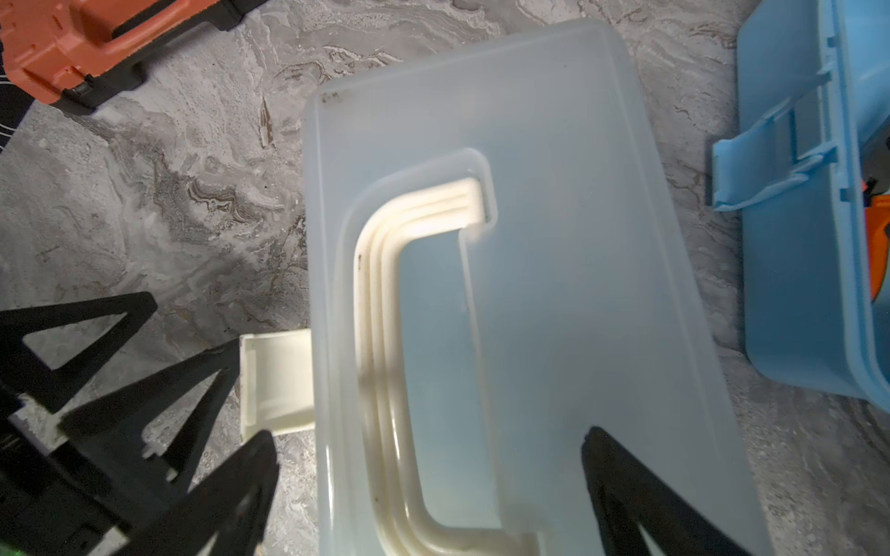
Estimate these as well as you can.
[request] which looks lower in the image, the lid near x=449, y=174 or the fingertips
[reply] the fingertips
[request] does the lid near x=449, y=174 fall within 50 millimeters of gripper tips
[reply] no
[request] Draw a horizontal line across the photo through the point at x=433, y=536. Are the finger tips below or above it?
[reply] above
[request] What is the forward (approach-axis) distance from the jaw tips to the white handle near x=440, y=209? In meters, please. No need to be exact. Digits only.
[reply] 0.06
